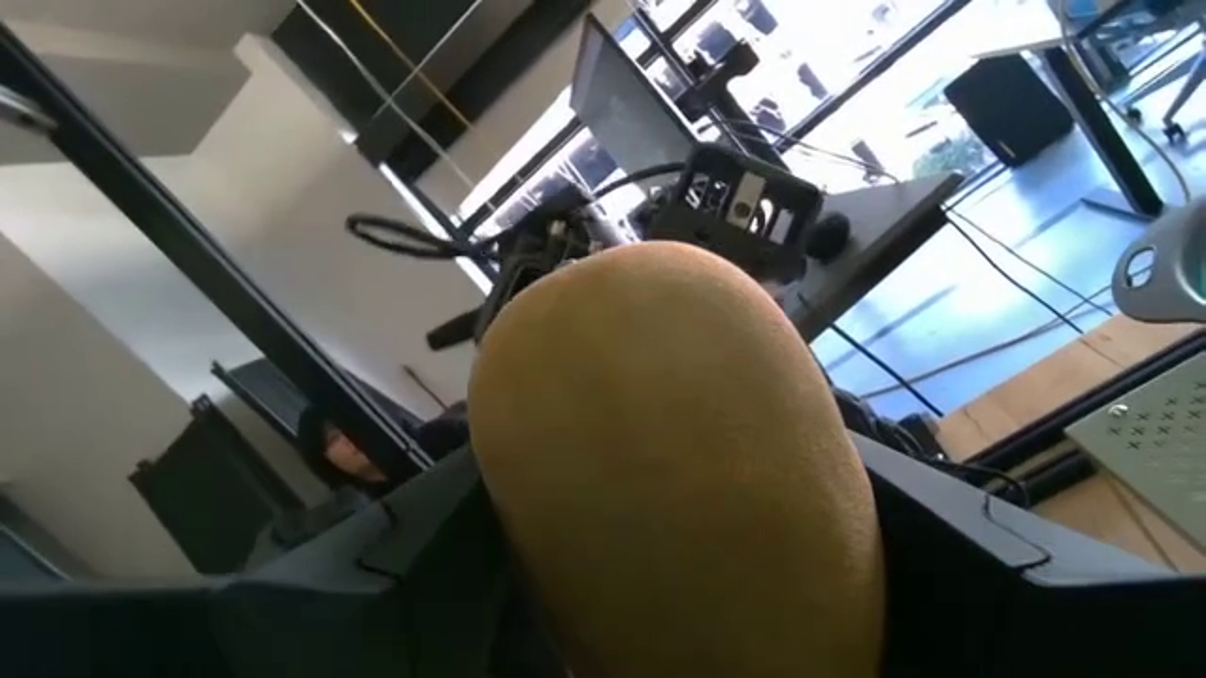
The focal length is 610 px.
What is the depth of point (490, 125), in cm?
350.9
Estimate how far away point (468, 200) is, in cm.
360.1
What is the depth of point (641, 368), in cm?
7.6
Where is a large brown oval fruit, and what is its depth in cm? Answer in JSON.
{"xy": [671, 469], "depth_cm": 7.3}
